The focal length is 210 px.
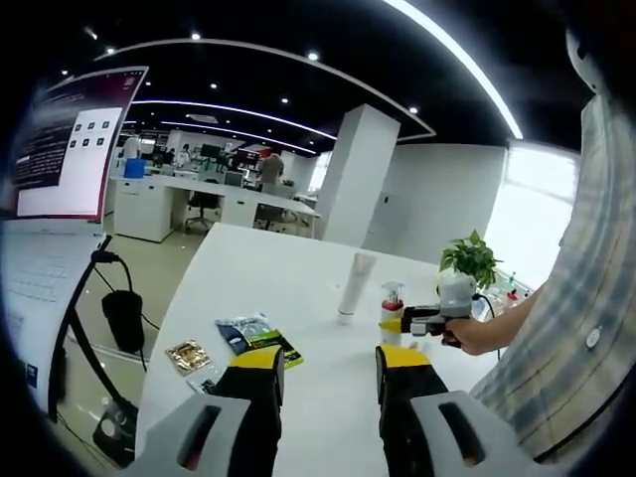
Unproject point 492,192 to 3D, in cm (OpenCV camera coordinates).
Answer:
(214.8, -77.4, 203.5)

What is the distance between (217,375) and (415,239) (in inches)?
130.02

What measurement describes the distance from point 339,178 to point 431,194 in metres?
1.49

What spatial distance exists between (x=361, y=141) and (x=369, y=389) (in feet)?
9.74

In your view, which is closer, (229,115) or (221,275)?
(221,275)

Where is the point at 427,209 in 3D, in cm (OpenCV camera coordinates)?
(157.3, -66.6, 299.1)

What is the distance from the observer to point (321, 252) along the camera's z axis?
1.03m

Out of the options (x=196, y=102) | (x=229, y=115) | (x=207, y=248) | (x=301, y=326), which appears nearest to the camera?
(x=301, y=326)

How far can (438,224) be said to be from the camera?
109.68 inches

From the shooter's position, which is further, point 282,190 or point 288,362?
point 282,190

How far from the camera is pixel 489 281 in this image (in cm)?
96.4

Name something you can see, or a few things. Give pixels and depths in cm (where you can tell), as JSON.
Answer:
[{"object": "potted plant", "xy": [471, 257], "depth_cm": 95.9}, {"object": "gold packet", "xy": [189, 358], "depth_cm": 25.2}, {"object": "stand", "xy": [83, 343]}, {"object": "white table", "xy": [288, 288], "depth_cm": 59.7}, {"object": "upright white tube", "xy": [354, 287], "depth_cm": 48.0}]

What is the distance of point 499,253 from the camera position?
75.85 inches

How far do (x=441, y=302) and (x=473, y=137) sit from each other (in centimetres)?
328.0

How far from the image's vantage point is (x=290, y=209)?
2.53 m

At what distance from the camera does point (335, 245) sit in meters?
1.25

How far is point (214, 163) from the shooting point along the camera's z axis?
14.930 ft

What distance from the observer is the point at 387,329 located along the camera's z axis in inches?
15.25
